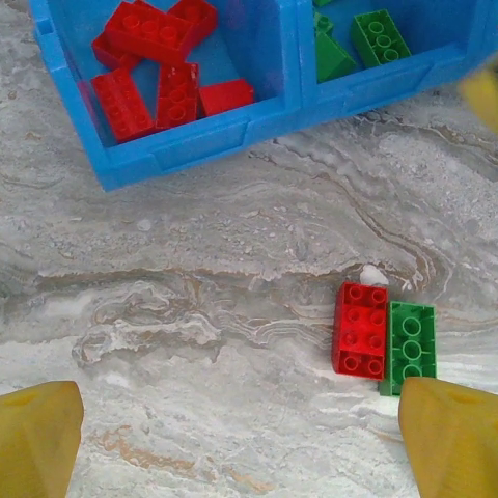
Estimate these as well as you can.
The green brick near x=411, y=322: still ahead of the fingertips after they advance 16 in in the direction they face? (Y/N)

N.

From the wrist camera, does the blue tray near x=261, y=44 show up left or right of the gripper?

Right.

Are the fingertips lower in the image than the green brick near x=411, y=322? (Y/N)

Y.

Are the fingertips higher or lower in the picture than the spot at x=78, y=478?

Higher.

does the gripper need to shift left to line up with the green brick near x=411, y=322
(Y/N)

N.

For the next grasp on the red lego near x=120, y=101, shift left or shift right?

Left.

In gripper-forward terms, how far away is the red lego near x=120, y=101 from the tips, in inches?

10.7 in.

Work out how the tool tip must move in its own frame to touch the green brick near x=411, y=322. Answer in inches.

4.7 in to the right, 3.8 in down and 6.5 in forward.

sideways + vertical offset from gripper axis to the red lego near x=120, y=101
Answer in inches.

3.7 in to the left and 1.6 in up.

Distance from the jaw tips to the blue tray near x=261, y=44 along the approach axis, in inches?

9.8 in.

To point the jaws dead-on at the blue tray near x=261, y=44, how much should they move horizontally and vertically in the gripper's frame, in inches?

0.6 in to the right and 3.1 in up.

